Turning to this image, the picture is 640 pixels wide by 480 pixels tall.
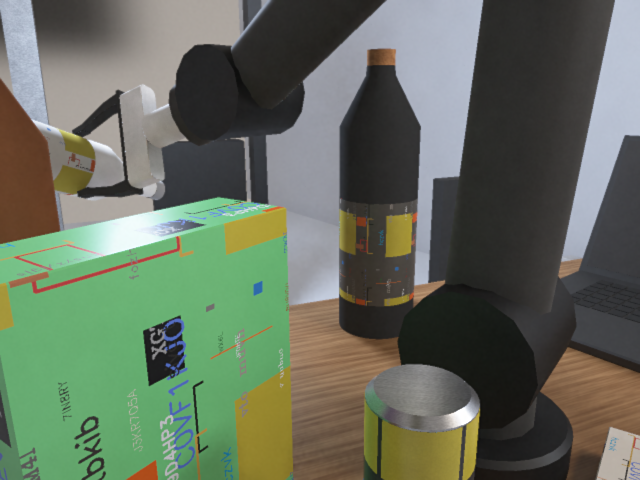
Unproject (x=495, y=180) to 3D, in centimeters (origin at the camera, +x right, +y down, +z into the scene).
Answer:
(10.7, -3.6, 32.0)

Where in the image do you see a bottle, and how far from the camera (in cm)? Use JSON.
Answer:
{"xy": [378, 203], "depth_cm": 55.2}

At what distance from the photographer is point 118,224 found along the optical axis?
0.868 feet

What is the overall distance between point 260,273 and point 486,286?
14.8cm

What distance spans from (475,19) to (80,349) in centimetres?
312.8

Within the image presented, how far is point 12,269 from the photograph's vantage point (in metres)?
0.20

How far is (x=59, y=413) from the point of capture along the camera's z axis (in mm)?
207

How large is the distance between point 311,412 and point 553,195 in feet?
0.89

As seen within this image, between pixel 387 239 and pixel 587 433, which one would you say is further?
pixel 387 239

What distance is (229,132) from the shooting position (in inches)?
20.96

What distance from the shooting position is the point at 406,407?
0.23 m

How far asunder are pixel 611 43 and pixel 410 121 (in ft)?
7.61

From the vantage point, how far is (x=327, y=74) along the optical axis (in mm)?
4029

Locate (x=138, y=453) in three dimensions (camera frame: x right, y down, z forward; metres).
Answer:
(-0.083, 0.098, 0.242)

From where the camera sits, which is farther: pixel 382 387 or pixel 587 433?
pixel 587 433

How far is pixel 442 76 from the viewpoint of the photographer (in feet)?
10.35

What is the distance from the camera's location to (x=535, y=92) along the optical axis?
29.7 centimetres

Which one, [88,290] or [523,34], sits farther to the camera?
[523,34]
